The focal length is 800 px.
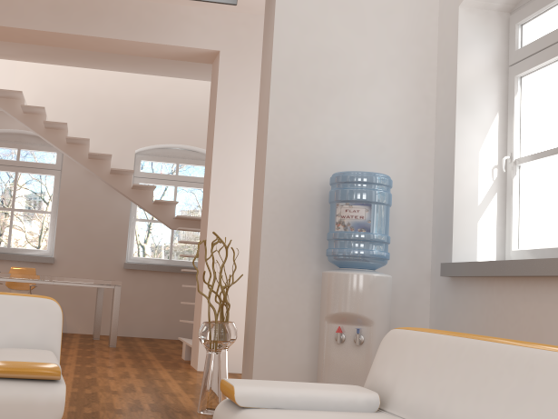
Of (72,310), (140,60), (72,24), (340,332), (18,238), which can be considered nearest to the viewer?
(340,332)

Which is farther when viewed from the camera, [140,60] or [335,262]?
[140,60]

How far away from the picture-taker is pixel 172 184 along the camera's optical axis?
11.7 metres

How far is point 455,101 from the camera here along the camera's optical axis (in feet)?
16.7

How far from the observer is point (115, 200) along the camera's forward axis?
1116 cm

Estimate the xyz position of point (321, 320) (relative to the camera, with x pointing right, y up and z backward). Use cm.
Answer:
(25, -65, -482)

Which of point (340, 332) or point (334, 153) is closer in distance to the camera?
point (340, 332)

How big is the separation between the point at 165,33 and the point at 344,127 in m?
2.95

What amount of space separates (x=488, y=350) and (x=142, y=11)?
5.81 metres

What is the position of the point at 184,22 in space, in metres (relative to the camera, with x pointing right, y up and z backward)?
(-0.90, 1.78, -7.56)

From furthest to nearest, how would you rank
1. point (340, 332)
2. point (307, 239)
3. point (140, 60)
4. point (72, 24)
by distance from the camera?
point (140, 60)
point (72, 24)
point (307, 239)
point (340, 332)

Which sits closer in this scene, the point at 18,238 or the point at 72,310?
the point at 72,310

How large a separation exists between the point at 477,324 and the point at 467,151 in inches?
43.1

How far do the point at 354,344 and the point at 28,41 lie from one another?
4.72 metres

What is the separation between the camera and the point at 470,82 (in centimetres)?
513

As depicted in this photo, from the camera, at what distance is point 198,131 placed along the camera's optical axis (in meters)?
11.5

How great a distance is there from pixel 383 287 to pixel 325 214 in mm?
659

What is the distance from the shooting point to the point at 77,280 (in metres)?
8.99

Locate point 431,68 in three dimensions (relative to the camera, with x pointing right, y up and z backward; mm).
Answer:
(1010, 937, -5409)

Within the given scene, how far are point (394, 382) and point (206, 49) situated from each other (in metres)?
5.21

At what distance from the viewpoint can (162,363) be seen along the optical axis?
25.5 feet

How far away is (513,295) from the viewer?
4263 mm

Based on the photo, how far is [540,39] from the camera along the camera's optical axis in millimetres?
4814
